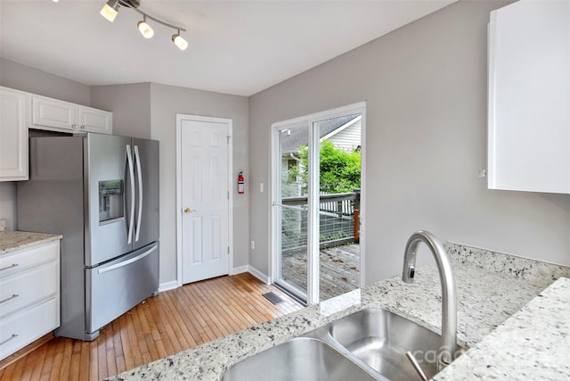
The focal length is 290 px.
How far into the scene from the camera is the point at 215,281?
12.3 feet

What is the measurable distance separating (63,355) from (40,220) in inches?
45.3

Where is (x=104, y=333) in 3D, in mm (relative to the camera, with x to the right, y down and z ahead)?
(-1629, 1287, 2586)

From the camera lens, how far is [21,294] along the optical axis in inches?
86.0

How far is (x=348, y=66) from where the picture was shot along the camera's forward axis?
8.01 feet

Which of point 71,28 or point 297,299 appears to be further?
point 297,299

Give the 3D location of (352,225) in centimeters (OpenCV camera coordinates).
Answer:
(64, 33, 274)

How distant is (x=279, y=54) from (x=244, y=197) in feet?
6.69

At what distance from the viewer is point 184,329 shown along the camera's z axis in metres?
2.64

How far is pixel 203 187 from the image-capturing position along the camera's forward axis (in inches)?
145

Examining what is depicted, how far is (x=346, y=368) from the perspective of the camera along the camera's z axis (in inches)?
33.2

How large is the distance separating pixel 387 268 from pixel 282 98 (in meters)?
2.16

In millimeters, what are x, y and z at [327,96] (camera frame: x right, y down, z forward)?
(396, -874, 2678)

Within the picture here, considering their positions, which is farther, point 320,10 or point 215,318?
point 215,318

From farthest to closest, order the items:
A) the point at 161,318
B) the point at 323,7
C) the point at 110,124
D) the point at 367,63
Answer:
1. the point at 110,124
2. the point at 161,318
3. the point at 367,63
4. the point at 323,7

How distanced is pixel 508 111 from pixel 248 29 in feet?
5.59

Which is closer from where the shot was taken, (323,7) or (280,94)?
(323,7)

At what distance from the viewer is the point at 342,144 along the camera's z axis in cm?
270

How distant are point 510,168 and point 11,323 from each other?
3299 millimetres

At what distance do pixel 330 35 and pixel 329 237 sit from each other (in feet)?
6.07

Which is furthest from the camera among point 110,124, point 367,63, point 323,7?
point 110,124

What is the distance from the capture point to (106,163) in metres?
2.57

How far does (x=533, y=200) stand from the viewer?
1.43 m
